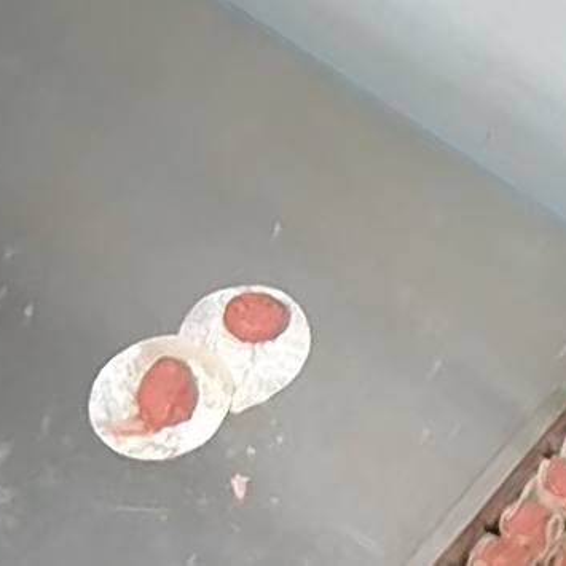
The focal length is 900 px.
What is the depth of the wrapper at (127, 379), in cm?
55.5
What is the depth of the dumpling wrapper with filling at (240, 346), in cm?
58.2
